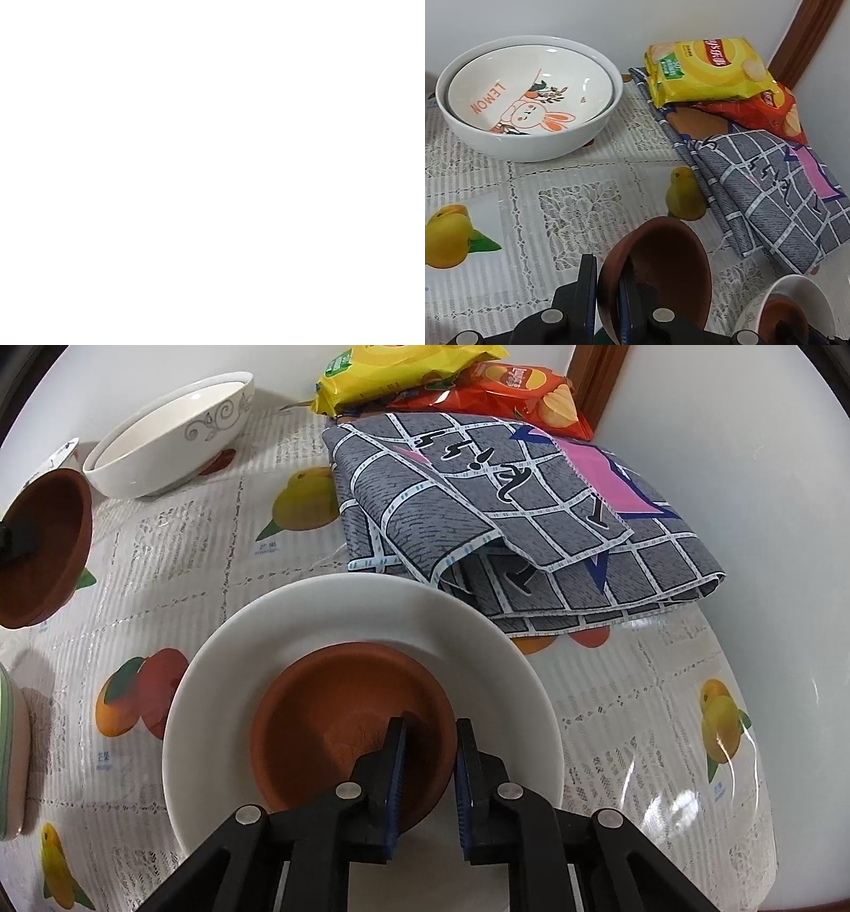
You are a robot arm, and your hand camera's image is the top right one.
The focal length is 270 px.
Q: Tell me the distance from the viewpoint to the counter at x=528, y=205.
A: 23.5cm
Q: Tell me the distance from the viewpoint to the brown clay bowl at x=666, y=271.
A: 13.8cm
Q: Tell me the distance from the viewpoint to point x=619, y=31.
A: 37.1cm
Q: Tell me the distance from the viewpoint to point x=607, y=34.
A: 36.8cm
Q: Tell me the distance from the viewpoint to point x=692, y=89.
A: 34.8cm
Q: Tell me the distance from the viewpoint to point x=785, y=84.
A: 56.1cm
